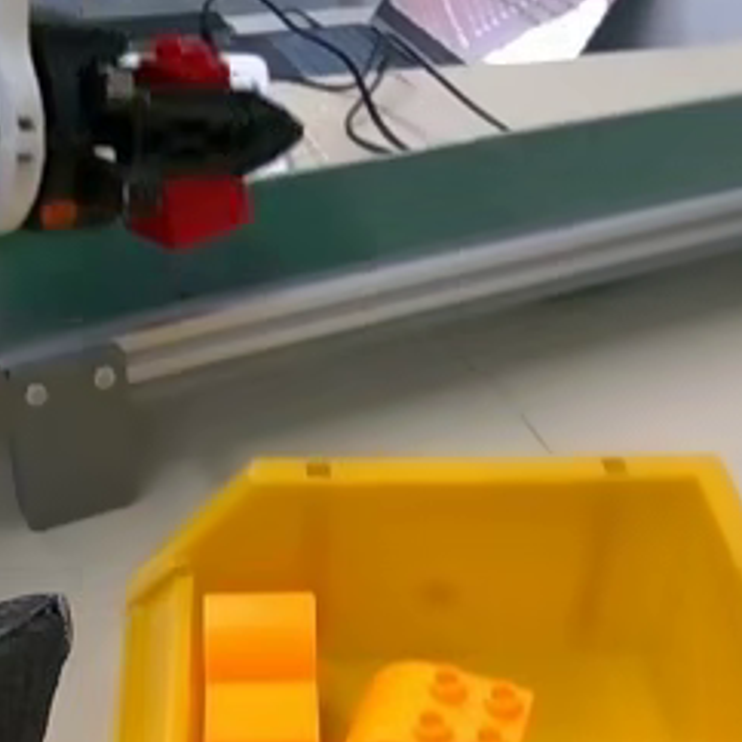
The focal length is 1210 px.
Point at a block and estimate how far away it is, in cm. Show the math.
Position in the image: (427, 709)
Edge pixels: (356, 710), (530, 706)
Apparent size = √((530 - 356)² + (710 - 706)²) = 174 px
Real size ≈ 4.8 cm
Depth = focal length · real size / apparent size = 1210 · 4.8 / 174 = 33.4 cm
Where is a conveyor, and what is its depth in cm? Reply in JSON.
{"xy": [26, 341], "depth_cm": 39.4}
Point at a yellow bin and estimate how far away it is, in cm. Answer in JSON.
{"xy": [611, 587], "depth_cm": 37.5}
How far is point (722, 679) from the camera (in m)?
0.328
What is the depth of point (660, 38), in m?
1.085
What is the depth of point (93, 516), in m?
0.441
